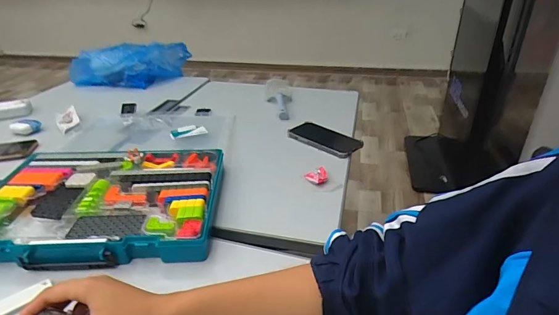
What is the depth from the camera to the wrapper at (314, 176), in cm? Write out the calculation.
Edge pixels: (306, 180), (326, 170)
Actual span parallel to the image plane ≈ 4.0 cm
Apparent span = √((326 - 306)² + (180 - 170)²) = 22 px
Focal length ≈ 360 px
Distance from the camera = focal length · actual span / apparent span = 360 · 4.0 / 22 = 65.5 cm
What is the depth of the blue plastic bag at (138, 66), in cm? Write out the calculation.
Edge pixels: (70, 66), (184, 64)
Actual span parallel to the image plane ≈ 37.8 cm
Apparent span = √((184 - 70)² + (66 - 64)²) = 114 px
Distance from the camera = focal length · actual span / apparent span = 360 · 37.8 / 114 = 119.4 cm
